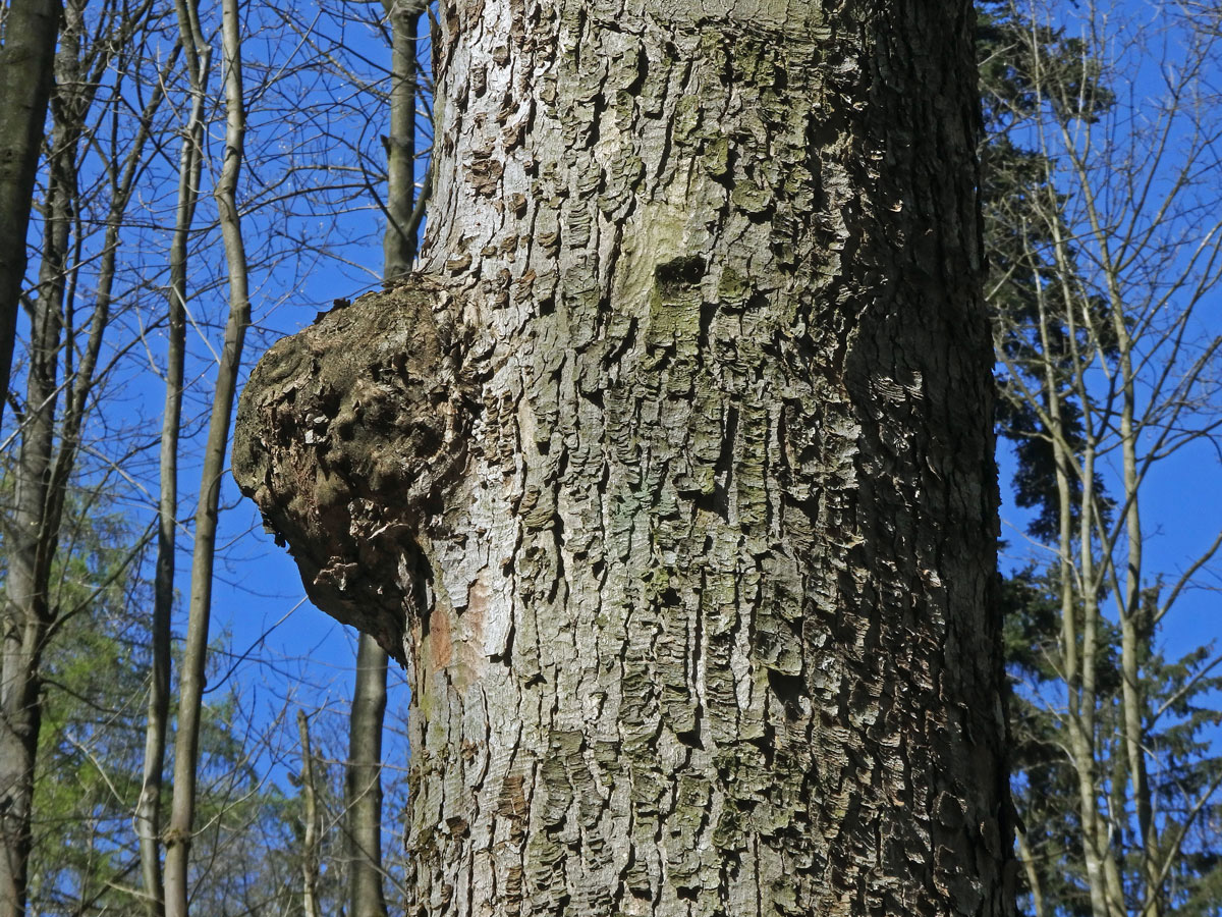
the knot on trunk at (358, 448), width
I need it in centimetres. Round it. 23
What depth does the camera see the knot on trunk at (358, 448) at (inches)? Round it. 64
